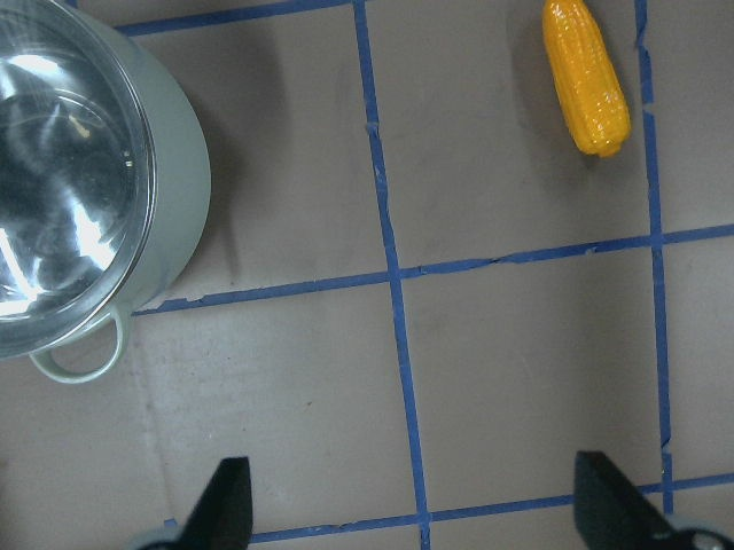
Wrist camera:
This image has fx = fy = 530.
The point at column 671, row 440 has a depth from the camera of 50.0 centimetres.
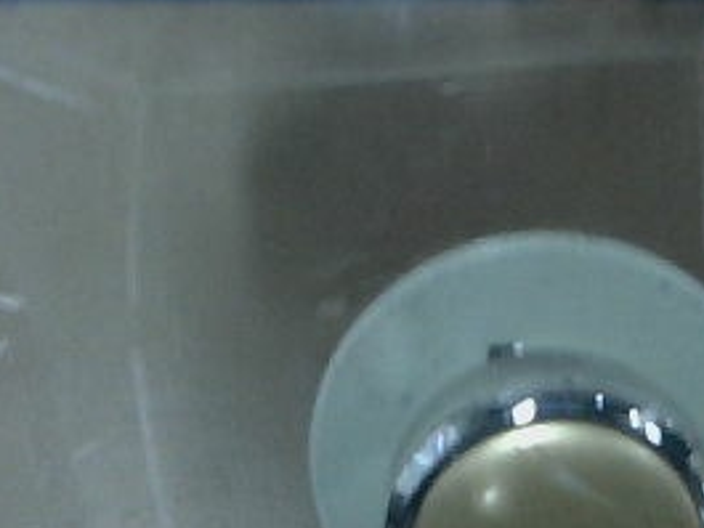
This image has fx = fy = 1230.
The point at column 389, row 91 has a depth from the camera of 20.2 centimetres.
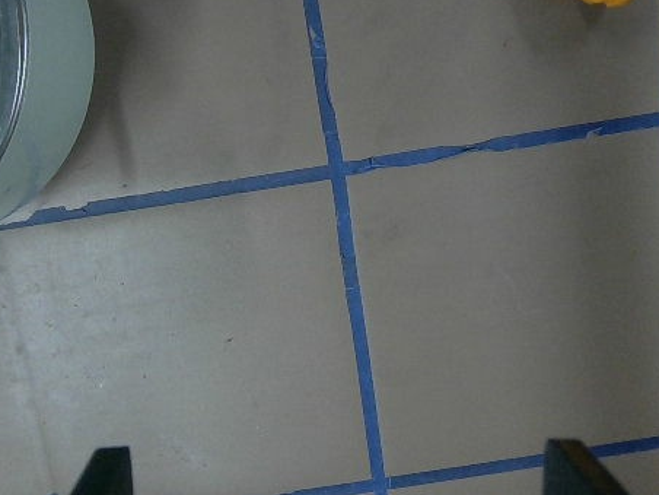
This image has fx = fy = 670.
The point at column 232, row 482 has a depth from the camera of 50.8 centimetres.
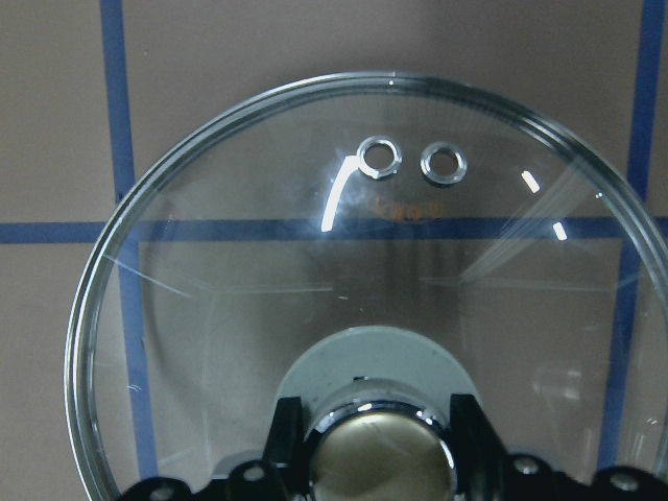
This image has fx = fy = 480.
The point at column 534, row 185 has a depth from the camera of 21.7 centimetres.
